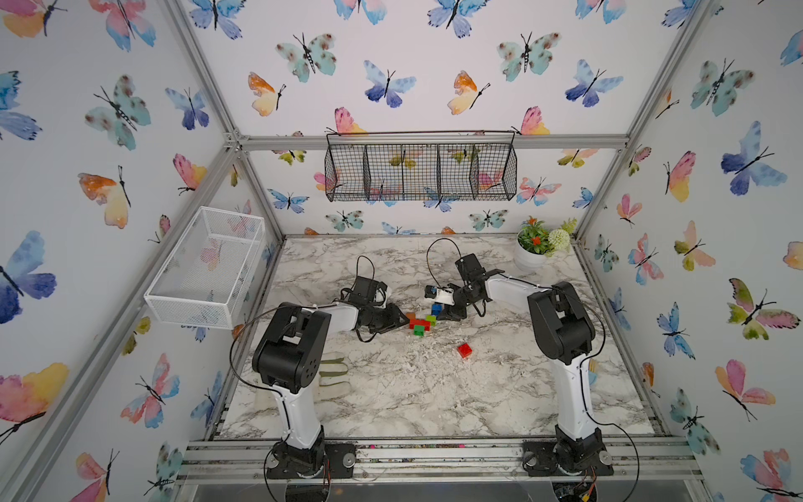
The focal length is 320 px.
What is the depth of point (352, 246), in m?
1.21
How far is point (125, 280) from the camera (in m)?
0.61
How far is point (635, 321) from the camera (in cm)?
100.5
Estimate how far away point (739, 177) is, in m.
0.65
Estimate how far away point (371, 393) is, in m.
0.86
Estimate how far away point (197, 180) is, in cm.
82.7
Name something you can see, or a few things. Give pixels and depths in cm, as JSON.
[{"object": "aluminium base rail", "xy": [204, 462], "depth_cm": 76.1}, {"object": "black wire basket", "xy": [373, 166], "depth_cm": 100.2}, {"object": "white mesh basket", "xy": [211, 267], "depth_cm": 88.0}, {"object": "potted artificial plant", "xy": [536, 244], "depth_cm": 100.8}, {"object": "green strap loop", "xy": [330, 373], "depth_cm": 89.0}]
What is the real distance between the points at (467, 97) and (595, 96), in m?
0.36
